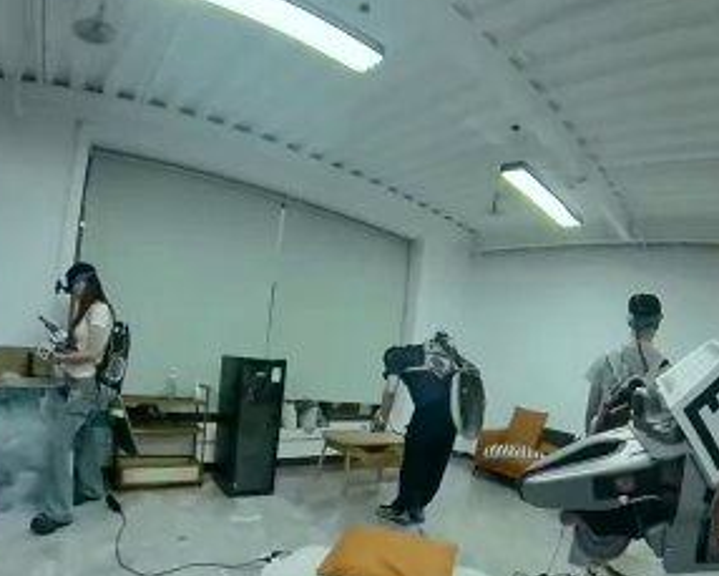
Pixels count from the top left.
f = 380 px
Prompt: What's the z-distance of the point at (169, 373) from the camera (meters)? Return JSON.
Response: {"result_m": 2.59}

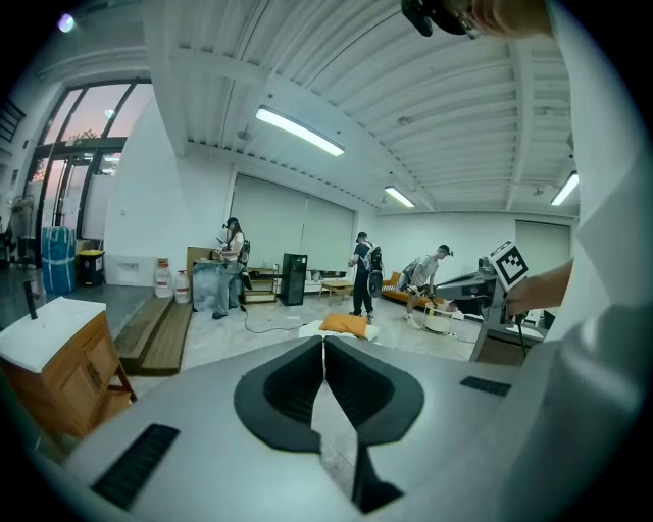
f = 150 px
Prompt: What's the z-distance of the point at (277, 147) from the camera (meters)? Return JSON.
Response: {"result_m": 2.35}

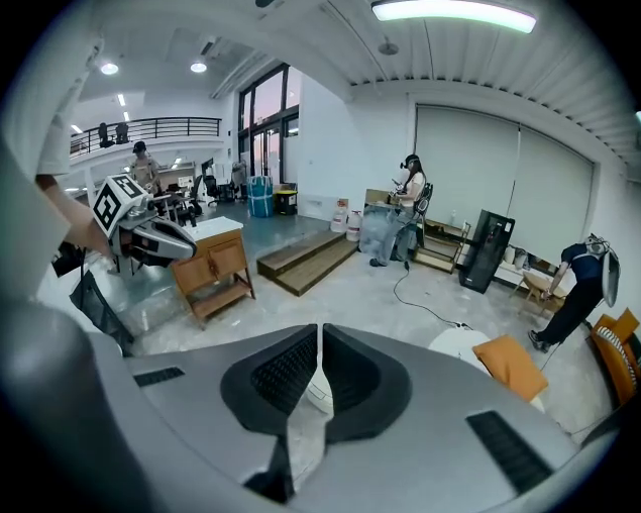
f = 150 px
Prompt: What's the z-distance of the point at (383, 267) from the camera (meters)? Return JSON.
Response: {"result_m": 2.09}

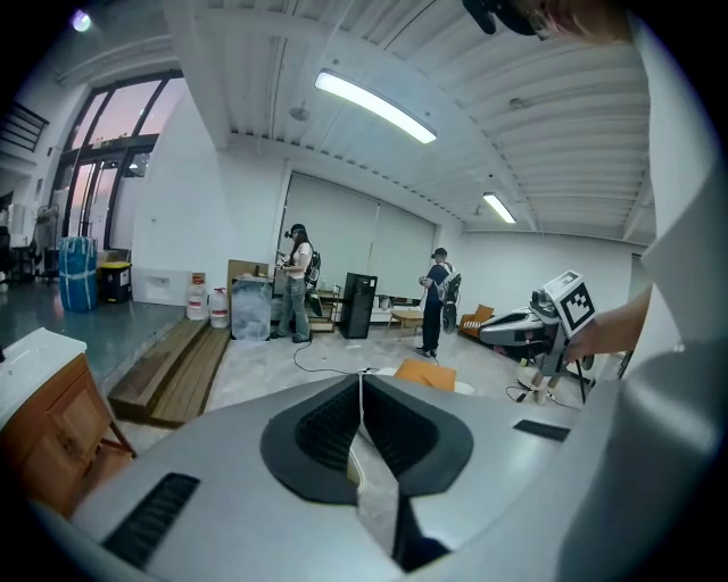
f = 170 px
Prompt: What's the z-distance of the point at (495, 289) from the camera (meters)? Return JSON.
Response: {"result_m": 3.69}

